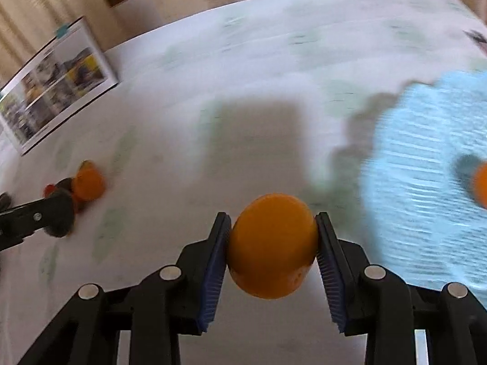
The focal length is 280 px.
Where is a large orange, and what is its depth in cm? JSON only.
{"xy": [274, 237], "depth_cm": 10.0}
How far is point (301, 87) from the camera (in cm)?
29.3
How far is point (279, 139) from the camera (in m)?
0.26
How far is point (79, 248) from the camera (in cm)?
25.0
